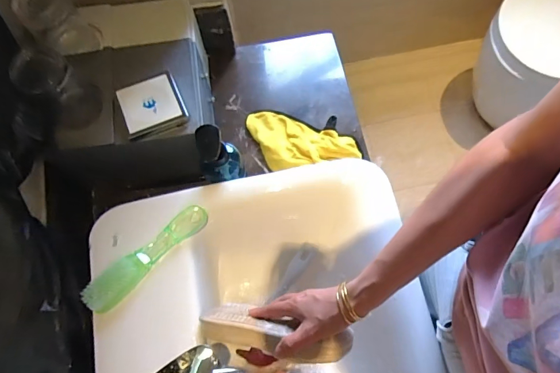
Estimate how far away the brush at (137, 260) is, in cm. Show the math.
Edges: (88, 308), (203, 208)
True span across the line of sight ~ 21.0 cm
Span in pixels = sqrt((203 - 88)**2 + (308 - 208)**2) = 152 px
Focal length ~ 360 px
Distance = focal length * true span / span in pixels = 360 * 21.0 / 152 = 49.7 cm
